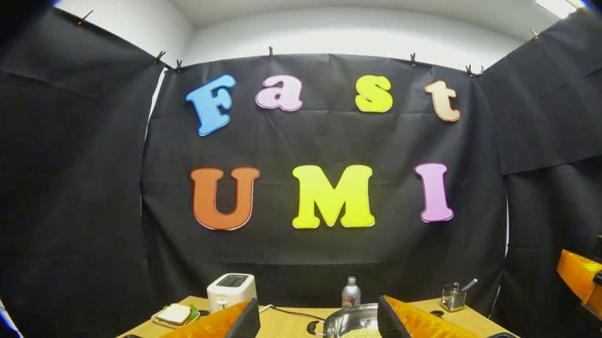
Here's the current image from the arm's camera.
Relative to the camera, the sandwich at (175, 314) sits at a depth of 552 mm.
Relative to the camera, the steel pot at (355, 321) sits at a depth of 465 mm.
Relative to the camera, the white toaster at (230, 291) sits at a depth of 599 mm.
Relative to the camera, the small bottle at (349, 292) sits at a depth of 624 mm.
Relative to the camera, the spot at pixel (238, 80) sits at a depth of 1174 mm.
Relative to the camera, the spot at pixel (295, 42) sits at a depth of 1269 mm.
